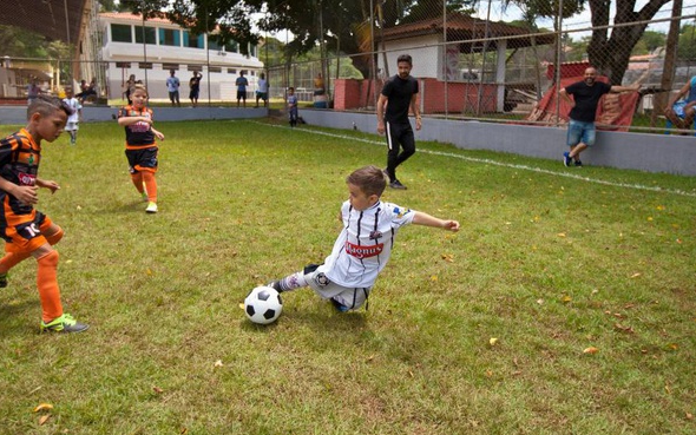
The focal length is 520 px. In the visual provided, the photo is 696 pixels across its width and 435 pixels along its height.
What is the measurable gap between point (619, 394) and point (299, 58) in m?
24.2

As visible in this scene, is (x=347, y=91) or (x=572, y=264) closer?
(x=572, y=264)

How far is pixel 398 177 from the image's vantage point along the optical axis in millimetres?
9605

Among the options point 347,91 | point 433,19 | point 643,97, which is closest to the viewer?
point 643,97

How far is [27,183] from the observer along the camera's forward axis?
3.65 meters

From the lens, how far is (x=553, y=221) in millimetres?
6632

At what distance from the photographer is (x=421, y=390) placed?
2999 mm

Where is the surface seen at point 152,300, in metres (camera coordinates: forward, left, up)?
(4.11, 1.55, -0.66)

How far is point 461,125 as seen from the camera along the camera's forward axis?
14.4m

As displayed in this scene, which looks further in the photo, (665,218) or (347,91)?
(347,91)

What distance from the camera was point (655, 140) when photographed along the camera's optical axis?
10.2 m

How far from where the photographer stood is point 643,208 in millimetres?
7317

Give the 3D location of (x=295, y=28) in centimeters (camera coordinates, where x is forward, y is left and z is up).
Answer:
(2395, 243, 870)

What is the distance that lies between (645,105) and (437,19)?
22.1 ft

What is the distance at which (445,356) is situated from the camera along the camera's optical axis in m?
3.38

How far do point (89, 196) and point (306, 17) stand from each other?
1749 centimetres

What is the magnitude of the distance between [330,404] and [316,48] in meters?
21.9

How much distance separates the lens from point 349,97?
20.9m

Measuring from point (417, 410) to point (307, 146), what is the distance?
1180 centimetres

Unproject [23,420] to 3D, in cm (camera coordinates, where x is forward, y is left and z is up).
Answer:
(262, 165, -103)

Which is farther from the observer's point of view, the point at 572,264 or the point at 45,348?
the point at 572,264

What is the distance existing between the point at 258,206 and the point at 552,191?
466cm

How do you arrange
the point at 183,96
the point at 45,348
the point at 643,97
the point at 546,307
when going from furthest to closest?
the point at 183,96 → the point at 643,97 → the point at 546,307 → the point at 45,348
